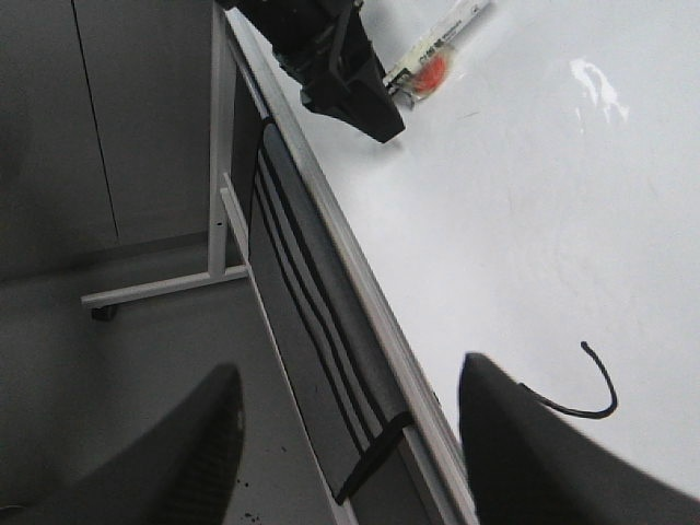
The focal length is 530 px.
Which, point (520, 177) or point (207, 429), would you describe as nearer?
point (207, 429)

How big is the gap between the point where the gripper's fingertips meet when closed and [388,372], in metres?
0.359

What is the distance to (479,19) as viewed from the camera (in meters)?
0.371

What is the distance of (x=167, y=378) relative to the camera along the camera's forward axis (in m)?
1.157

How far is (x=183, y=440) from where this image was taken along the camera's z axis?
0.080 m

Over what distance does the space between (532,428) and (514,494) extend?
0.45 inches

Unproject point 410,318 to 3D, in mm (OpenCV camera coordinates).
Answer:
(39, 47, 373)

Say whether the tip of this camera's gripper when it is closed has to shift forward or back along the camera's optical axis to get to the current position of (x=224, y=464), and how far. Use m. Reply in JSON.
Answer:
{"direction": "back", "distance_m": 0.022}

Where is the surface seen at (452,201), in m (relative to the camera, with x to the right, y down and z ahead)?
(0.066, -0.033, 0.364)

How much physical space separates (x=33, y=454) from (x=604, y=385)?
1080 millimetres

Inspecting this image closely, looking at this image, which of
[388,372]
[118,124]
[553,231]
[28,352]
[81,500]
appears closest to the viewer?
[81,500]

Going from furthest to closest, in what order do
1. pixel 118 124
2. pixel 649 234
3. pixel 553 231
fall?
pixel 118 124, pixel 553 231, pixel 649 234

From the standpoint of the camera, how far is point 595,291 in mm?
293

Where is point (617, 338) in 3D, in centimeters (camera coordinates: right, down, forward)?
(13.7, 4.6, 28.2)

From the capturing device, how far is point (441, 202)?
1.211 ft

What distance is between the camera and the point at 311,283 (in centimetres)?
57.5

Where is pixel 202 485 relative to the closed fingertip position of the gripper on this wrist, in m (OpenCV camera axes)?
(-0.024, 0.004, -0.034)

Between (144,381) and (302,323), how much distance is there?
681 mm

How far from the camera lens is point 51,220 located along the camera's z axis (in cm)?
107.5

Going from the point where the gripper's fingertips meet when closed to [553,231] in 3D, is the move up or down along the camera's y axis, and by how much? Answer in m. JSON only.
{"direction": "up", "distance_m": 0.043}

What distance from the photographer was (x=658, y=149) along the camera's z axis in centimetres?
28.4

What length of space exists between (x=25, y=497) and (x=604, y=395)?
1.055m

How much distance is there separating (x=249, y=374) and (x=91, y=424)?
321 mm

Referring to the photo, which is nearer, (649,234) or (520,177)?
(649,234)

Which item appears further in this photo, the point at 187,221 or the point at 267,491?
the point at 187,221

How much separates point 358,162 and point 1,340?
1.063m

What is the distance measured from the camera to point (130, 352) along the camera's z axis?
1.178 meters
